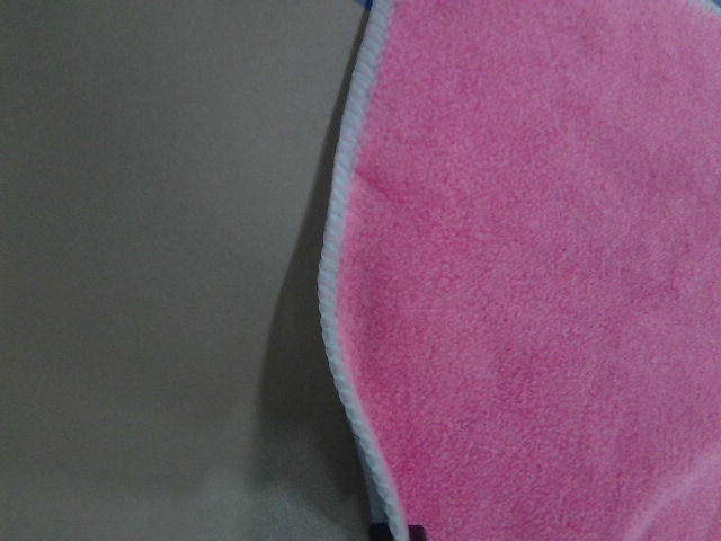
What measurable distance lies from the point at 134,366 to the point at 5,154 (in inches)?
2.53

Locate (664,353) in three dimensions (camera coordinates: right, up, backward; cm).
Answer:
(12.5, -3.3, -21.5)

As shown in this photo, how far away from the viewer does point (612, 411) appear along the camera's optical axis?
0.204 metres

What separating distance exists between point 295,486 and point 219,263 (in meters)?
0.073

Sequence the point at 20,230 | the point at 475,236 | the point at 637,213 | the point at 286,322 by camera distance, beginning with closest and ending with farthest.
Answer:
the point at 20,230 → the point at 286,322 → the point at 475,236 → the point at 637,213

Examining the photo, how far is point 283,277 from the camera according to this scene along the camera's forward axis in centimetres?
15.9

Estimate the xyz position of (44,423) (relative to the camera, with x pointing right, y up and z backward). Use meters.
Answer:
(-0.084, -0.040, -0.139)

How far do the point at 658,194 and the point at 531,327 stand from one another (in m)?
0.081

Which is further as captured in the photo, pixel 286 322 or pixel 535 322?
pixel 535 322

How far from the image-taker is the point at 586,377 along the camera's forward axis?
0.653 ft

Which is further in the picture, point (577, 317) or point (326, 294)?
point (577, 317)

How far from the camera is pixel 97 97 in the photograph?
140 millimetres

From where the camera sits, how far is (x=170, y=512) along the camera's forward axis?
0.494 feet

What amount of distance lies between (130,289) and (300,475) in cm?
7.6

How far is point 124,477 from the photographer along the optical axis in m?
0.146

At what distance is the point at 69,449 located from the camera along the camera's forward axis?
0.141m

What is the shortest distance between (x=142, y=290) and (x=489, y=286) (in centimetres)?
11.2

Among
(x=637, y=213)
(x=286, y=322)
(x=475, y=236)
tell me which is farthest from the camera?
(x=637, y=213)

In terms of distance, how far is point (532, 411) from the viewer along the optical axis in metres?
0.187

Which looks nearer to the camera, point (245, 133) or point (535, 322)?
point (245, 133)

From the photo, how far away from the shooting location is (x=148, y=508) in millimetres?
149

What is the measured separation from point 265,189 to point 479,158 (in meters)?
0.076

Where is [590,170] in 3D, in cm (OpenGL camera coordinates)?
(8.7, 3.9, -19.8)
